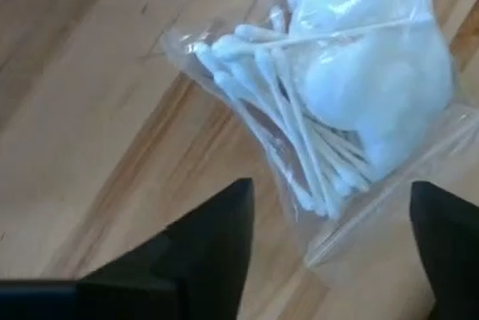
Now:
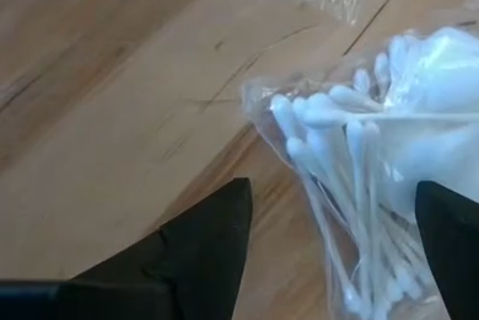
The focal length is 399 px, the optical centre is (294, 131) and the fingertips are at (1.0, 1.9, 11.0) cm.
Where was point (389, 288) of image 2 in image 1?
[336, 185]
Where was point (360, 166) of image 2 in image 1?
[276, 86]
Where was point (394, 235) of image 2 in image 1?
[330, 140]
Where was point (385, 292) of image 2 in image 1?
[332, 188]
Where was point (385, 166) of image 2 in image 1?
[298, 83]
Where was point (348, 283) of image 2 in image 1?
[297, 185]
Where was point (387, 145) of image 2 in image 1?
[295, 65]
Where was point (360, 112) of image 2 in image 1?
[266, 42]
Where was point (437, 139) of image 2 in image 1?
[339, 53]
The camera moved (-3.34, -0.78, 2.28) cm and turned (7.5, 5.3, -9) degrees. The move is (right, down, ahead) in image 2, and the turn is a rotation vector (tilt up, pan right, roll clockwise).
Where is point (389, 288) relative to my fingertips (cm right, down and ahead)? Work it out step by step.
In image 1: (336, 185)
Lens distortion: small
With the camera's turn undone = (336, 185) rotated by (-7.5, -5.3, 9) degrees = (286, 242)
Parallax in x = 286 - 389 = -103 px
Pixels from centre = 286 - 294 = -8 px
Depth = (focal length * move right - pixels from centre * move ahead) / parallax = (399 * (-3.34) - (-8) * 2.28) / (-103) = (-1332.66 - (-18.24)) / (-103) = -1314.42 / (-103) = 12.8 cm
Right of the camera = (x - centre x) * depth / focal length = (389 - 294) * 12.8 / 399 = 3.0 cm
Down from the camera = (y - centre y) * depth / focal length = (288 - 131) * 12.8 / 399 = 5.0 cm
From the fingertips = (right, down, depth) - fingertips = (3.0, 5.0, 12.8) - (1.0, 1.9, 11.0) = (2.0, 3.1, 1.8) cm
Between the fingers? no
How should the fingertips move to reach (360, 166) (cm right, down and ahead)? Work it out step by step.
In image 1: (276, 86)
Lens distortion: small
With the camera's turn undone = (276, 86) rotated by (-7.5, -5.3, 9) degrees = (242, 133)
Parallax in x = 242 - 360 = -118 px
Pixels from centre = 242 - 294 = -52 px
Depth = (focal length * move right - pixels from centre * move ahead) / parallax = (399 * (-3.34) - (-52) * 2.28) / (-118) = (-1332.66 - (-118.56)) / (-118) = -1214.1 / (-118) = 10.3 cm
Right of the camera = (x - centre x) * depth / focal length = (360 - 294) * 10.3 / 399 = 1.7 cm
Down from the camera = (y - centre y) * depth / focal length = (166 - 131) * 10.3 / 399 = 0.9 cm
From the fingertips = (right, down, depth) - fingertips = (1.7, 0.9, 10.3) - (1.0, 1.9, 11.0) = (0.7, -1.0, -0.7) cm
Between the fingers? maybe
